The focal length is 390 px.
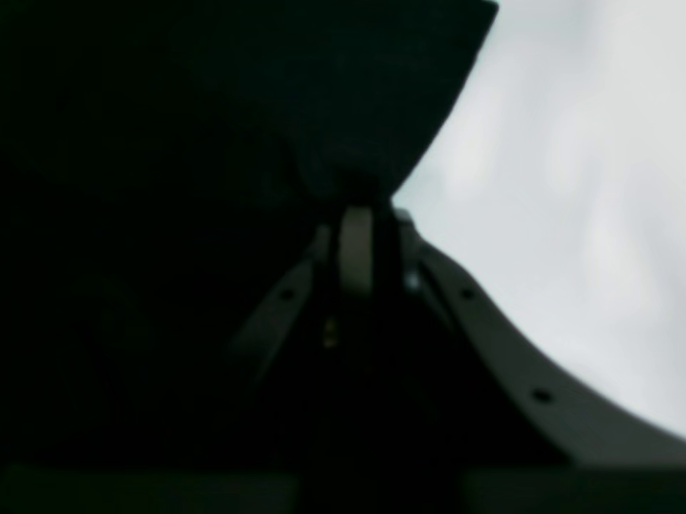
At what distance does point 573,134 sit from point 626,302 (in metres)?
0.068

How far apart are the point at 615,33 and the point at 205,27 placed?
152 millimetres

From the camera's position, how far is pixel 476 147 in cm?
14.6

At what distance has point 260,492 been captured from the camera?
38 mm

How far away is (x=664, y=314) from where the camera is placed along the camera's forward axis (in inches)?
5.47

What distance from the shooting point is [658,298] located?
139 millimetres

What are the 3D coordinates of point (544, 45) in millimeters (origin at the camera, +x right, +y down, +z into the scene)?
(76, -80, 141)

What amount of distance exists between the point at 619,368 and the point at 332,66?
0.156m

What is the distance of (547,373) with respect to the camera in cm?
5.9

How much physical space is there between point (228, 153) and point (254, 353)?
0.091 meters

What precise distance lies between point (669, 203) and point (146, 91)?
0.644 ft

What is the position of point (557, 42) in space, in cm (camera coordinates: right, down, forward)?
(8.1, -8.2, 14.1)

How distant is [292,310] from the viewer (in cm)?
7.9

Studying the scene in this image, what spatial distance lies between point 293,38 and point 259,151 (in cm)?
4.2

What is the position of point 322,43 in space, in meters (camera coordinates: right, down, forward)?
(-0.007, -0.075, 0.138)

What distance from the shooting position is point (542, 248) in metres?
0.144

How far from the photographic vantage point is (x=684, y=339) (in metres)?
0.138

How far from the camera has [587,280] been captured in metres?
0.142
